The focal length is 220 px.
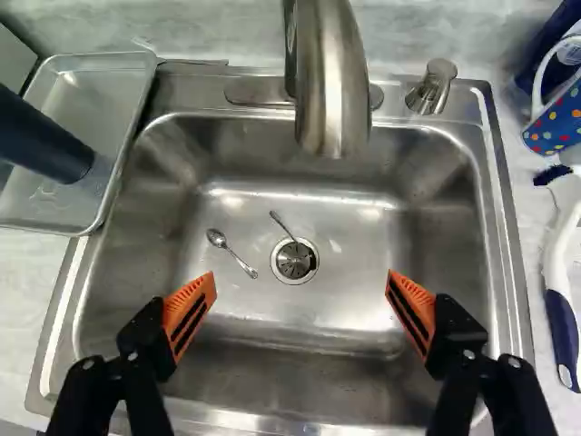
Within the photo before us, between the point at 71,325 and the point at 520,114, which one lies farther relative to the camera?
the point at 520,114

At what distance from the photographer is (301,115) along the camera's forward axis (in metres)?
0.141

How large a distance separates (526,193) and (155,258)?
624mm

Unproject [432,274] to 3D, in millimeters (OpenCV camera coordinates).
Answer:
(232, 85, 375)

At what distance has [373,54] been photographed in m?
0.362

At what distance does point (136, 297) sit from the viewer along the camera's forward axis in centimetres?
37.9

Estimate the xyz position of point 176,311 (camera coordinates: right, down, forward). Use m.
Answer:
(-0.073, 0.051, 0.129)

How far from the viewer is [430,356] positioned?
0.118 meters

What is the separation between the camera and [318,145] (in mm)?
140

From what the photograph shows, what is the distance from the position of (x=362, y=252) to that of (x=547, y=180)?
0.318 metres

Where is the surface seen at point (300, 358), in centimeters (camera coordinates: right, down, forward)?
(0.4, 25.0, 40.9)

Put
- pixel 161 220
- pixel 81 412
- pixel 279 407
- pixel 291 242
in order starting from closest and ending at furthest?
pixel 81 412, pixel 279 407, pixel 161 220, pixel 291 242

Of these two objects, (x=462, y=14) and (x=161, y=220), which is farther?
(x=161, y=220)

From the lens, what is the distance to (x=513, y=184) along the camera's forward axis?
311 millimetres

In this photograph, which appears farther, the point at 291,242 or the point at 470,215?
the point at 291,242

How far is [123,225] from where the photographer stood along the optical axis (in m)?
0.346

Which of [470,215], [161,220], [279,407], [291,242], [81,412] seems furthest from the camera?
[291,242]

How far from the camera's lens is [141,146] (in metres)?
0.359

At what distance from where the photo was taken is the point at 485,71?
360mm

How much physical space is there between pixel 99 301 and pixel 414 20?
62.0cm

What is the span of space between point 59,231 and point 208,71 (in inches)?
13.38

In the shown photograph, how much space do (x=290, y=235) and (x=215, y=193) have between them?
210 mm

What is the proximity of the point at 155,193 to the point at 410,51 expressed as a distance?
508 mm
